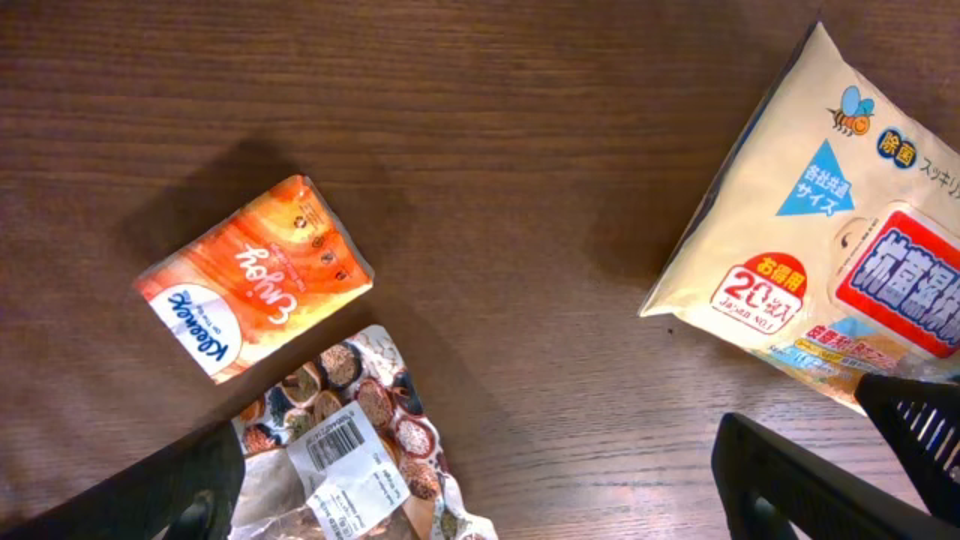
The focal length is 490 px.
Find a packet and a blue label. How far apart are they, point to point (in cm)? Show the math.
Packet: at (812, 272), depth ~ 21.3 cm
Blue label: at (821, 195), depth ~ 20.6 cm
Gap in the image plane ~ 3.3 cm
Depth gap = 21.3 - 20.6 = 0.7 cm
Distance = sqrt(gap in the image plane**2 + depth gap**2) = sqrt(3.3**2 + 0.7**2) = 3.4 cm
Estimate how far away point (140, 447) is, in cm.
21.8
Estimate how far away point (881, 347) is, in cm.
22.6
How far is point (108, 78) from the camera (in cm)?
18.8
